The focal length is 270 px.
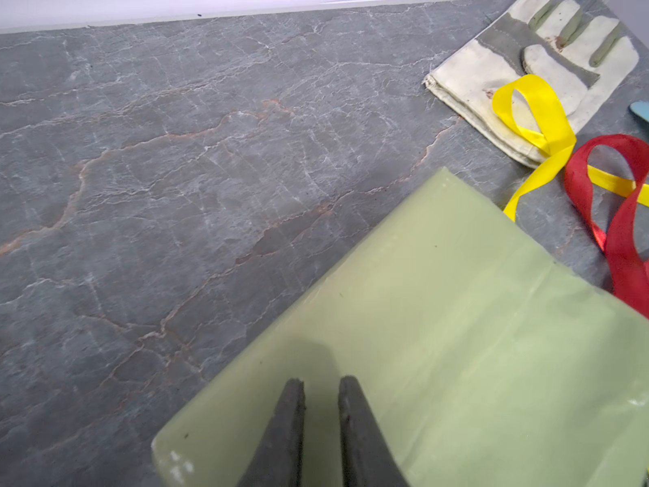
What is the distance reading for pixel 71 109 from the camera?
19.5 centimetres

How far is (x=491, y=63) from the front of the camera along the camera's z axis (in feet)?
0.914

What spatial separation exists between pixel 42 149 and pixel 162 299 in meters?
0.136

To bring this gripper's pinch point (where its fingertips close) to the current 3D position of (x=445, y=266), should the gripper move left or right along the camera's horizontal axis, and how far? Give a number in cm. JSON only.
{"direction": "right", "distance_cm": 5.6}

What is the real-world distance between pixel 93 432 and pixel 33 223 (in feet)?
0.404

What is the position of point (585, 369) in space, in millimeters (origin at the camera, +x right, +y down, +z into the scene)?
(107, 49, 117)

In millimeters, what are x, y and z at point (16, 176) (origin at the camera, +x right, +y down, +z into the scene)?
(-203, -41, 172)

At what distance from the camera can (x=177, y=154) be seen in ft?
0.642

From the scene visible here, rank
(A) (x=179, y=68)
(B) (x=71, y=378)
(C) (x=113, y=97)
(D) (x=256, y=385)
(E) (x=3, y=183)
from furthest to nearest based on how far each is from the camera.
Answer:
(A) (x=179, y=68) > (C) (x=113, y=97) > (E) (x=3, y=183) > (B) (x=71, y=378) > (D) (x=256, y=385)

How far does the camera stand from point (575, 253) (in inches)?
8.62

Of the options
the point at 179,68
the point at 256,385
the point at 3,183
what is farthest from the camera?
the point at 179,68

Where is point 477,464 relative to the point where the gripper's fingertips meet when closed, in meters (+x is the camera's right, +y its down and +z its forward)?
(0.057, 0.023, 0.003)

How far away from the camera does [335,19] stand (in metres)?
0.277

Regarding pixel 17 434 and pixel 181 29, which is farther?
pixel 181 29

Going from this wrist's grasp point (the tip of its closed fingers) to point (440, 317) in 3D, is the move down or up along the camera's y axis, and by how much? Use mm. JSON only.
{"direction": "up", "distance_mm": 21}

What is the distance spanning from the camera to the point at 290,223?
0.625 feet

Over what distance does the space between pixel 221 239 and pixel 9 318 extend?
0.386 ft

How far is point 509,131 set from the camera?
247 mm

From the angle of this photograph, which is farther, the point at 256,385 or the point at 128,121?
the point at 128,121

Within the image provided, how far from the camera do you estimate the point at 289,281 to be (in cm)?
17.6

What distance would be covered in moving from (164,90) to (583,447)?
0.313 meters

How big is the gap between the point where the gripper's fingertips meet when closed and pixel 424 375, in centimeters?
4.1

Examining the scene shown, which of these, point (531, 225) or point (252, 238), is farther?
point (531, 225)

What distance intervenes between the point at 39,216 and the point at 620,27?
0.595 m

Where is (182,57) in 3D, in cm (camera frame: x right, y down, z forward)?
(-12.2, -14.9, 22.9)

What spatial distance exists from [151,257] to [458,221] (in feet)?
0.580

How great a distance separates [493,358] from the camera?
11.3cm
